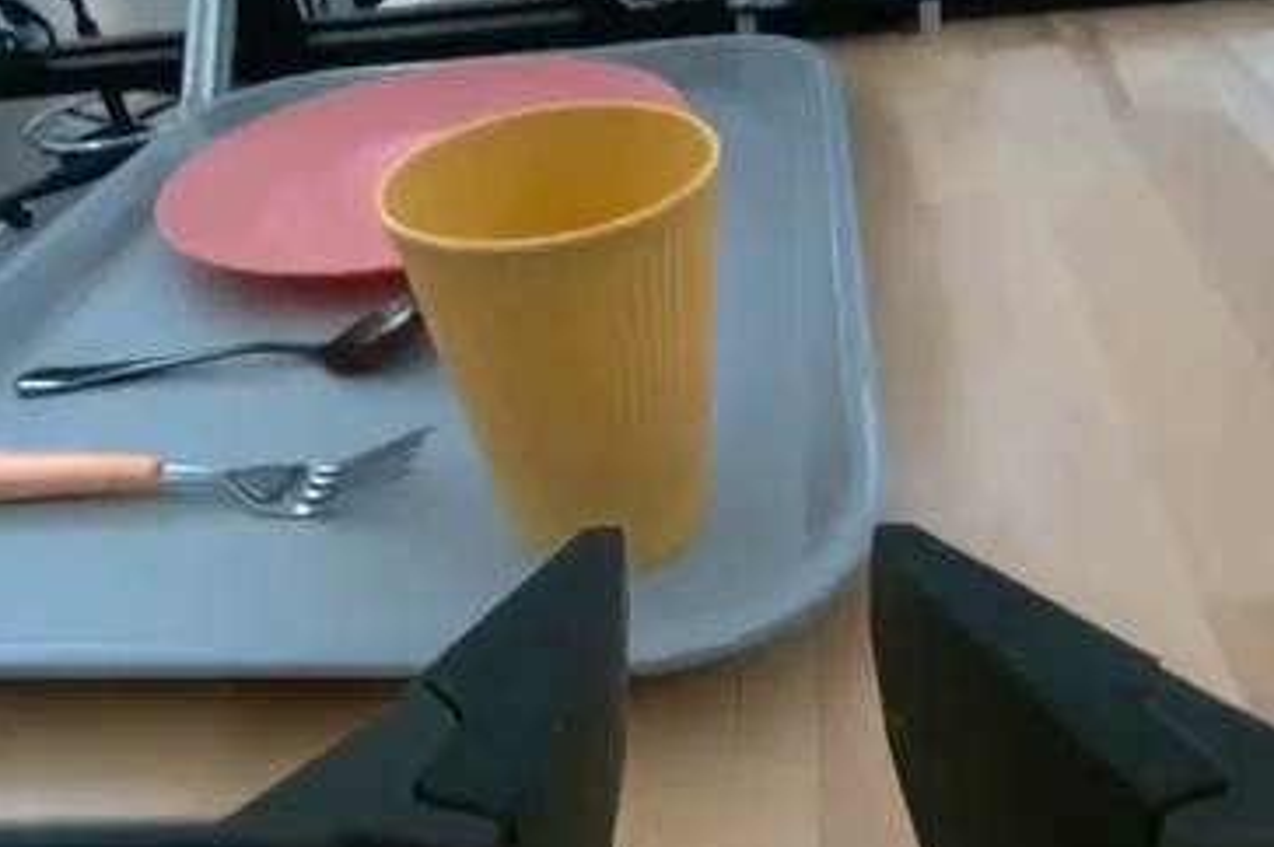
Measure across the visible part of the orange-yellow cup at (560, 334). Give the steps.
Physical size ≈ 6.5 cm
Edges: (432, 334), (712, 334)
Size in the image = 712 − 432 = 280 px
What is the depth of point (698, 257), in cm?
25.5
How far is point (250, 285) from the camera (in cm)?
46.0
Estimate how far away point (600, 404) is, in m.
0.263
